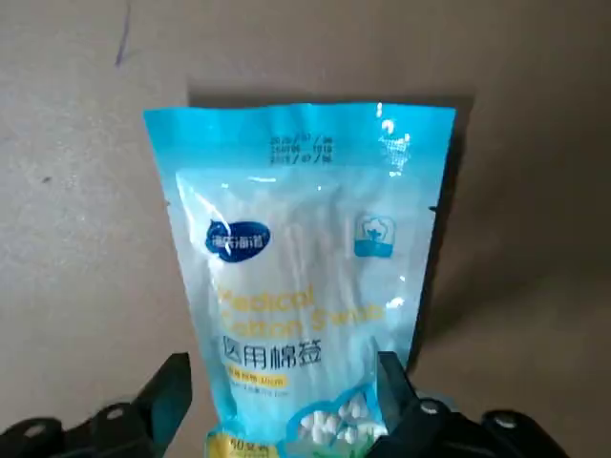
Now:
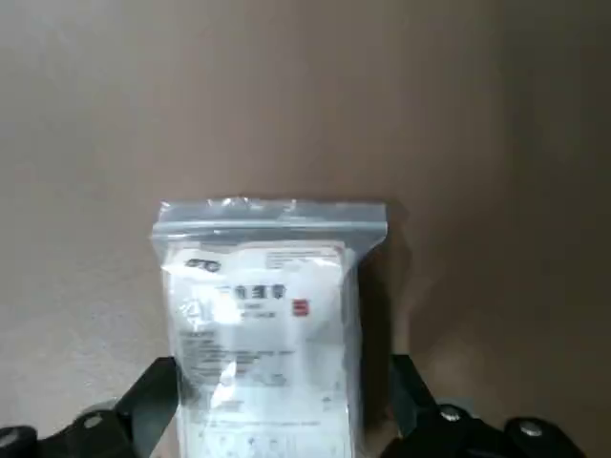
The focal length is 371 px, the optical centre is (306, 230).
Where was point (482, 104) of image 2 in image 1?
out of view
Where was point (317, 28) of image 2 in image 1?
out of view
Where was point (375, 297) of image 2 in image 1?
out of view
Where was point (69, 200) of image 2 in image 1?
out of view
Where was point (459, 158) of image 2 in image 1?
out of view
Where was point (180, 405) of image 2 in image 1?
moved
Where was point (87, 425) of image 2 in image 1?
on the gripper
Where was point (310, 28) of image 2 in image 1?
out of view
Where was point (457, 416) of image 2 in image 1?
on the gripper
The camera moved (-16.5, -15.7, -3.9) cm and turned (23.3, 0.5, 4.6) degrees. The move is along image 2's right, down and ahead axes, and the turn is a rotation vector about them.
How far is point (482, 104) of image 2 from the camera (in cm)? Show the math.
In image 1: out of view, so can't triangulate
Estimated depth ≈ 14.9 cm
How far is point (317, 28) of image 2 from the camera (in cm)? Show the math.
In image 1: out of view, so can't triangulate
Estimated depth ≈ 14.8 cm
